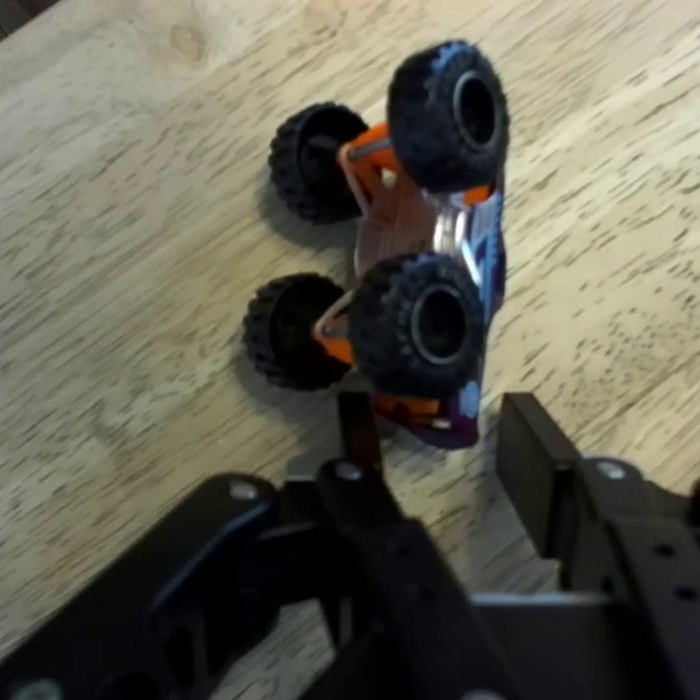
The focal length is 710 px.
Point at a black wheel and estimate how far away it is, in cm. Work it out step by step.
Pixel: (444, 103)
Opposite edges: (435, 46), (461, 189)
Span in pixels = √((461 - 435)² + (189 - 46)²) = 145 px
Real span ≈ 2.6 cm
Depth = focal length × real span / span in pixels = 710 × 2.6 / 145 = 12.7 cm
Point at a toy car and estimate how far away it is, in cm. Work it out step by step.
Pixel: (388, 314)
Opposite edges: (363, 374), (413, 54)
Span in pixels = √((413 - 363)² + (374 - 54)²) = 324 px
Real span ≈ 5.9 cm
Depth = focal length × real span / span in pixels = 710 × 5.9 / 324 = 12.9 cm
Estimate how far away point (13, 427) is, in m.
0.17
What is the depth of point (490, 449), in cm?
17.6
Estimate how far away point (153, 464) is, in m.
0.17
